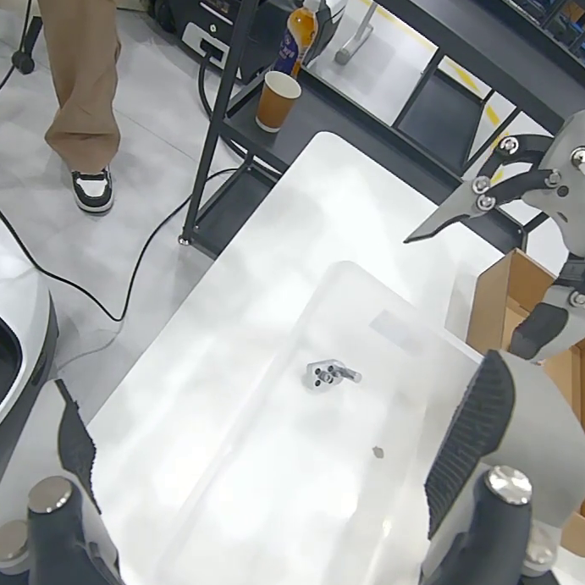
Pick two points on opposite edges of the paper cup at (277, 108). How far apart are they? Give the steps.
Actual size: about 10.9 cm
Edge pixels: (272, 132), (285, 73)
Size in pixels = sqrt((285 - 272)^2 + (132 - 73)^2) = 60 px
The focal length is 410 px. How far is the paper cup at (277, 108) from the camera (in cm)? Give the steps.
Distance = focal length * actual size / size in pixels = 410 * 10.9 / 60 = 74.5 cm
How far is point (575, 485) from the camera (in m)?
0.077
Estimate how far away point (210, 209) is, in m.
1.026
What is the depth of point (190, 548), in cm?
30.0
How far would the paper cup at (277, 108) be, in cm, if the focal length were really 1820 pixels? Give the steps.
Distance = focal length * actual size / size in pixels = 1820 * 10.9 / 60 = 330.6 cm
